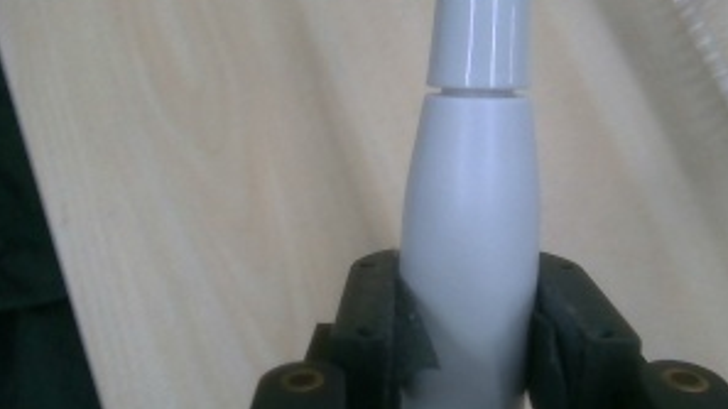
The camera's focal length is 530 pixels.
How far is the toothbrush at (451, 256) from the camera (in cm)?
8.4
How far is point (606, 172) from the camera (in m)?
0.182
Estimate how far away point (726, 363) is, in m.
0.170
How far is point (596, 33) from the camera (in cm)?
19.1
